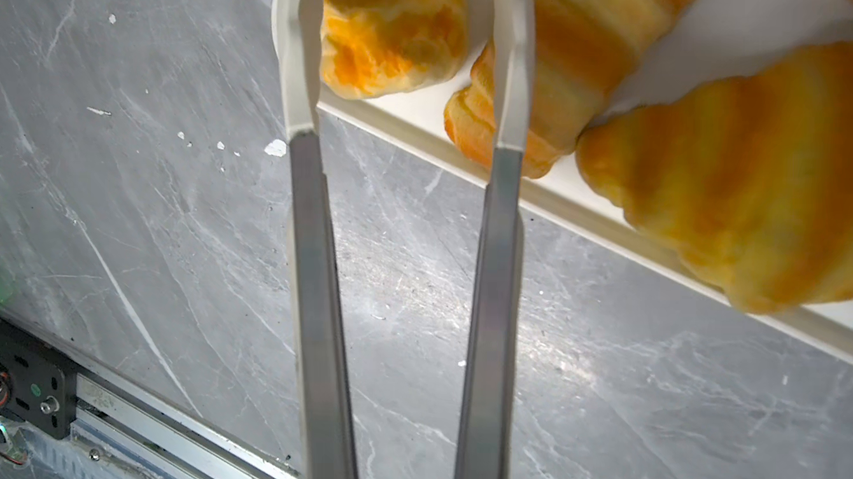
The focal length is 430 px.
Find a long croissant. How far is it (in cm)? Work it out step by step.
Location: (805, 175)
Opposite edges: (771, 67), (809, 302)
Size in pixels = sqrt((809 - 771)^2 + (302 - 67)^2) = 238 px
Real size: about 7.1 cm
Depth = focal length * real size / size in pixels = 430 * 7.1 / 238 = 12.8 cm
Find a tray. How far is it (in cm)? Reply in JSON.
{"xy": [767, 8], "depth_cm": 15.1}
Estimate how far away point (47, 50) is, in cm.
26.2
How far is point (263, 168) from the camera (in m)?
0.235
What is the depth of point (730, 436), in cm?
19.5
